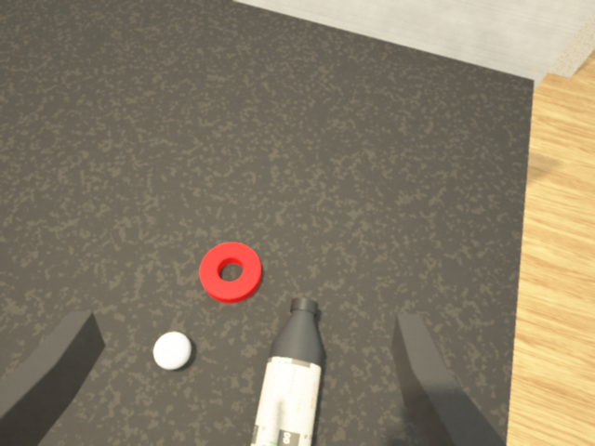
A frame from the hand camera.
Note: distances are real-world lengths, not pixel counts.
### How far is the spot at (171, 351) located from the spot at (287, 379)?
5 in

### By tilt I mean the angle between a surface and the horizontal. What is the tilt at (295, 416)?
18°

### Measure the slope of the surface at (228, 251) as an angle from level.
0°

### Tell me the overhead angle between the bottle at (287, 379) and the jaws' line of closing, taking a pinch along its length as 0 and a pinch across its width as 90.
81°

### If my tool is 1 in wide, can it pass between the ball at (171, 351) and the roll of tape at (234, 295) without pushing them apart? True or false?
true

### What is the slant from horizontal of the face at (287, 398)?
3°

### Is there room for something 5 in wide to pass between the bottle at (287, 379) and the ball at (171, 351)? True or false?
false

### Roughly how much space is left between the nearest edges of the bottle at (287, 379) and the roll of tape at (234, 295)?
2 in

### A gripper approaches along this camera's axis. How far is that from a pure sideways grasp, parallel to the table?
61°

